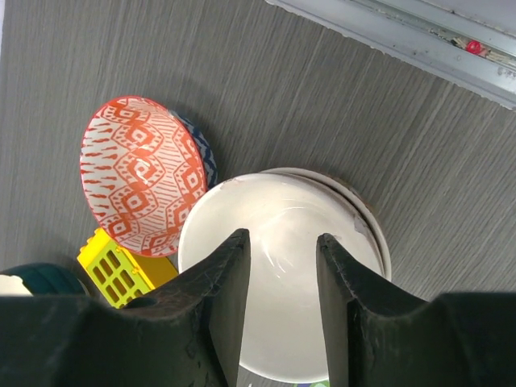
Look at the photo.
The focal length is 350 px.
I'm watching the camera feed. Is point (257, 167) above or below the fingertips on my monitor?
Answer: Above.
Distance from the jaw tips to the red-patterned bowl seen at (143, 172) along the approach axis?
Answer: 12.4 centimetres.
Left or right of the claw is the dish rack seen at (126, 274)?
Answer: Left.
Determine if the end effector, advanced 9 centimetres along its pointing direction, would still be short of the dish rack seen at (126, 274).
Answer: Nope.
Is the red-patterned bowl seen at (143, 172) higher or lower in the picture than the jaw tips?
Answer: Higher.
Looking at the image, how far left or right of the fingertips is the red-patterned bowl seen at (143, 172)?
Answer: Left by 12.1 centimetres.
